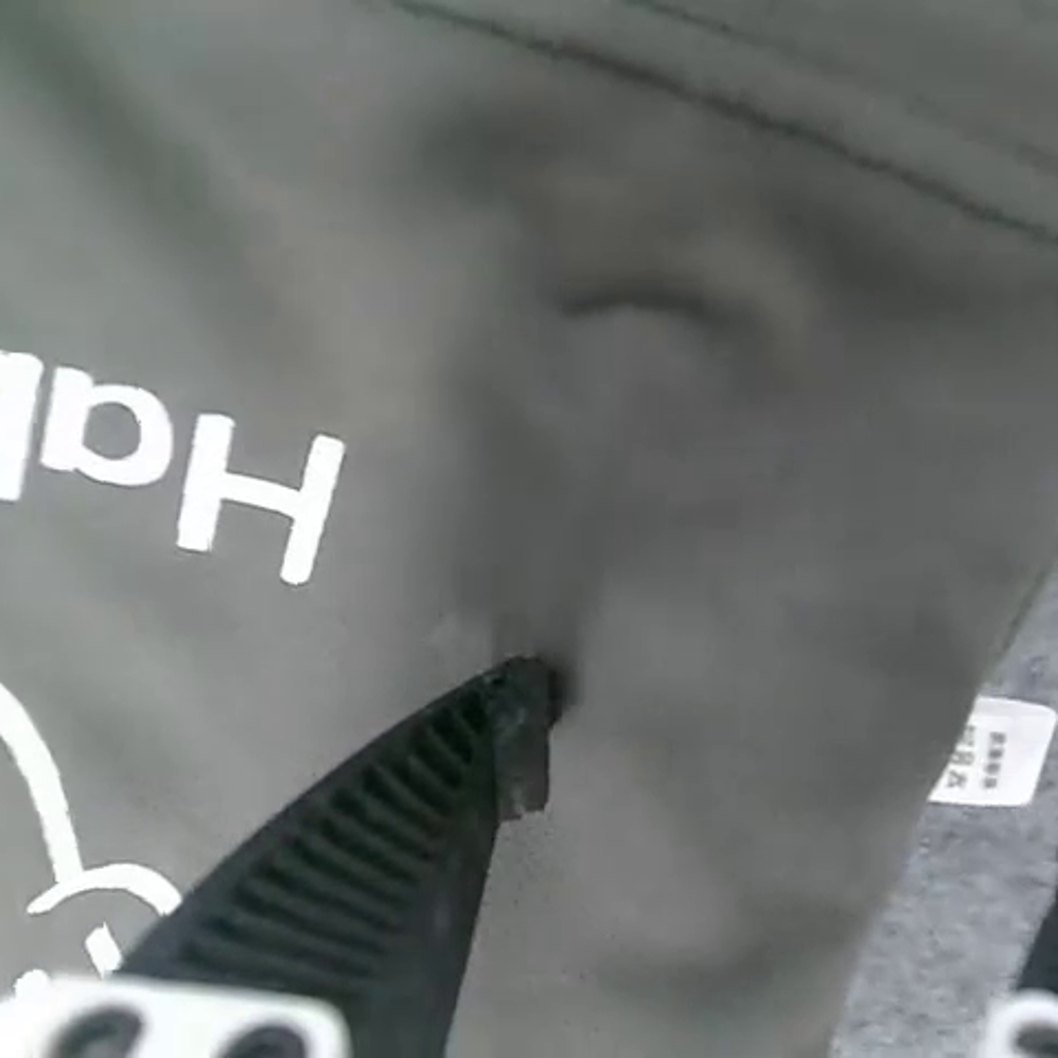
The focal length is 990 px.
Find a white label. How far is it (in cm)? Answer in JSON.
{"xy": [988, 752], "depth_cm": 14.9}
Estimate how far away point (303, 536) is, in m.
0.138
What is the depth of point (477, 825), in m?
0.110
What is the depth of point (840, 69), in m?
0.118
